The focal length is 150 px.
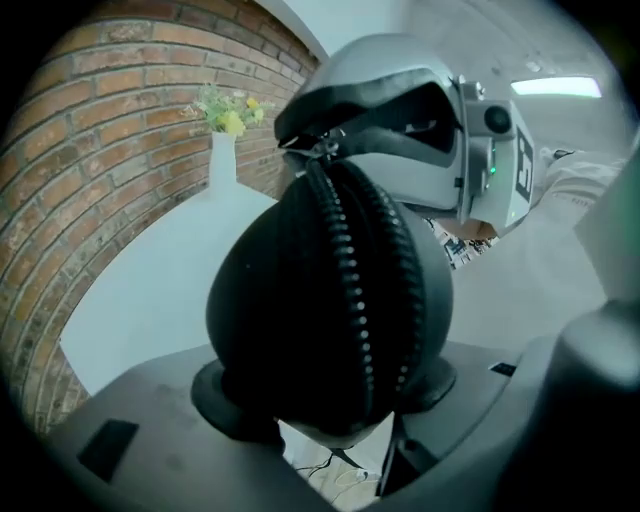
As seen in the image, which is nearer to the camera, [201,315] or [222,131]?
[201,315]

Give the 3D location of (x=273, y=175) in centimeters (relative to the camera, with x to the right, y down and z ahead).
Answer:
(-38.5, -62.1, 106.7)

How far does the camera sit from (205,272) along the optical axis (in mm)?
313

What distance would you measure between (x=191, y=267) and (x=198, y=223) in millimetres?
155

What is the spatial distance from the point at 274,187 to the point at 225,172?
0.867 metres

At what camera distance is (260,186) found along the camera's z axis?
97.6 centimetres

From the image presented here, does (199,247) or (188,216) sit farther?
(188,216)

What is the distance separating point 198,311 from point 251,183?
840mm

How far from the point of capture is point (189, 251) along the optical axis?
320mm

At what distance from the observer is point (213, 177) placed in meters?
0.392

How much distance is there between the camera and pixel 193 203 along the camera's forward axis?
1.330 ft

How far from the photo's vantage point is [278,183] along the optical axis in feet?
4.064

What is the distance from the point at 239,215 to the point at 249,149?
46.6 cm

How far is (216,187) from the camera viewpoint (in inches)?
16.47

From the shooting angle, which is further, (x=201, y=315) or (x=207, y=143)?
(x=207, y=143)

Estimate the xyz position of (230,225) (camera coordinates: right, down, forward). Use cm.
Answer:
(-28.8, -9.3, 42.4)

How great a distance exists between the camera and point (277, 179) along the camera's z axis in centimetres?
116.5
